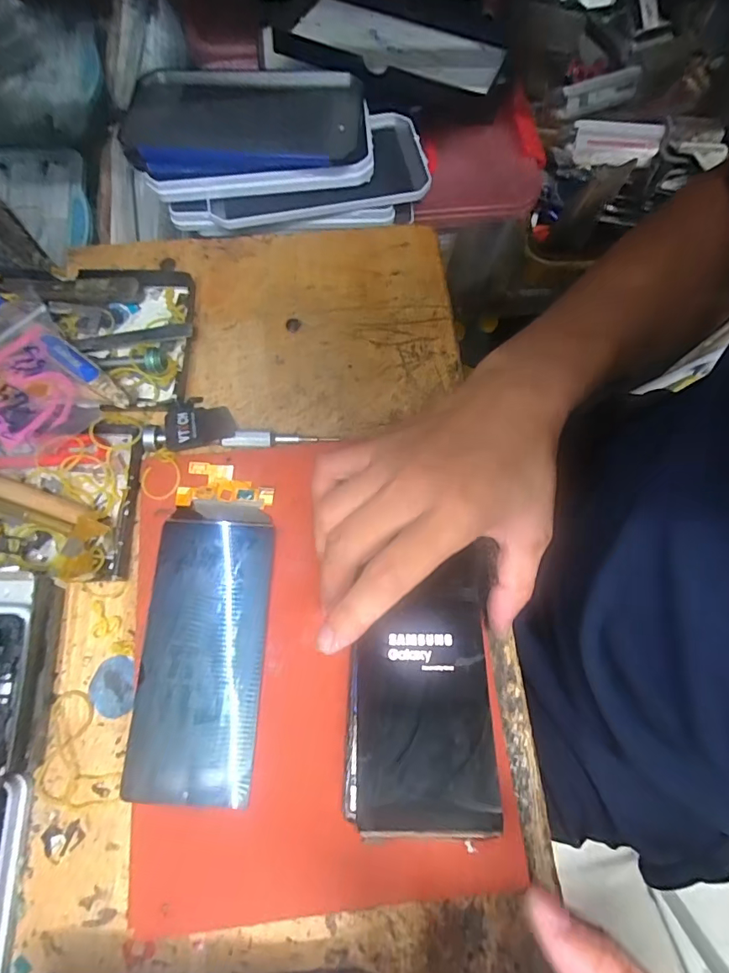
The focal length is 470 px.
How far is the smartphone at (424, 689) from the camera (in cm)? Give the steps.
Edges: (469, 545), (479, 838)
True size across the view ~ 15.5 cm
Size in pixels = sqrt((479 - 469)**2 + (838 - 545)**2) = 293 px
Depth = focal length * true size / size in pixels = 470 * 15.5 / 293 = 24.9 cm
